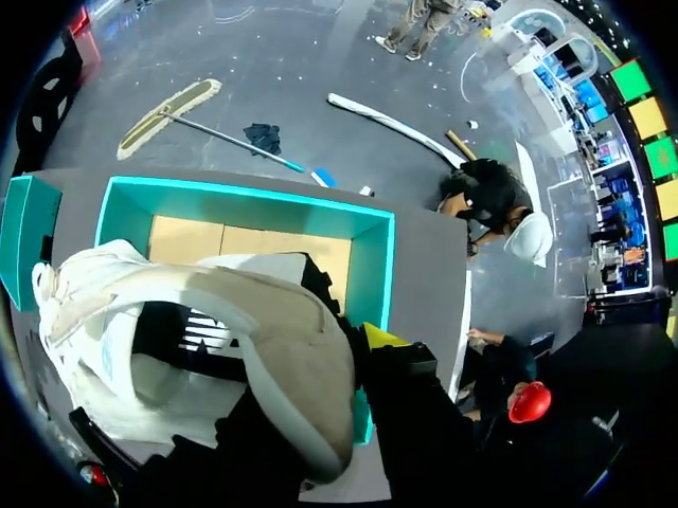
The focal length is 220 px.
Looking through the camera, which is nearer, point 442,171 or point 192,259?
point 192,259

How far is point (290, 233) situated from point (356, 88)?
157.1cm

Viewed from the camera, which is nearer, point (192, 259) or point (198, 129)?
point (192, 259)

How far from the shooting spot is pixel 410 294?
0.41m

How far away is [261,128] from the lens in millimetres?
1150

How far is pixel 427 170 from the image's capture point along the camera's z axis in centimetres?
145.4

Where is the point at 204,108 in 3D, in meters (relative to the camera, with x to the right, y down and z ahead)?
(-0.912, -0.889, 1.068)

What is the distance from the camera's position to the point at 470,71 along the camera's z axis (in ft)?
6.63

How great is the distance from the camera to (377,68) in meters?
1.50

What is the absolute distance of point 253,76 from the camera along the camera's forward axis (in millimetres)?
1189

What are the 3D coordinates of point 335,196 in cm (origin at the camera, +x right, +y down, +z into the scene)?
(-1.5, -8.2, 38.2)

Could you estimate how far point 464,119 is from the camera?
1722 millimetres

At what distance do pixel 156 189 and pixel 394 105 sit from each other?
174.0 centimetres

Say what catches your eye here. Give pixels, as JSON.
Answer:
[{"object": "shoe", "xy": [212, 316]}]

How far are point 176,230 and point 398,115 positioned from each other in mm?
1650

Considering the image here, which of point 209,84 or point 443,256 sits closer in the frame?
point 443,256

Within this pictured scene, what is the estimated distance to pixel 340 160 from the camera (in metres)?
1.27

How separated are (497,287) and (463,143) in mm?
1249
